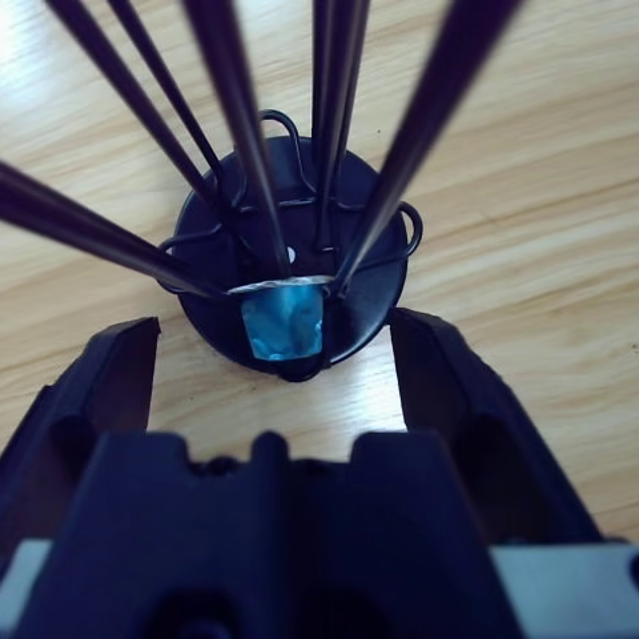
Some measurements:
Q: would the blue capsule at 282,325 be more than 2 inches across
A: no
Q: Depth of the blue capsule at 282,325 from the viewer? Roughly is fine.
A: 12 centimeters
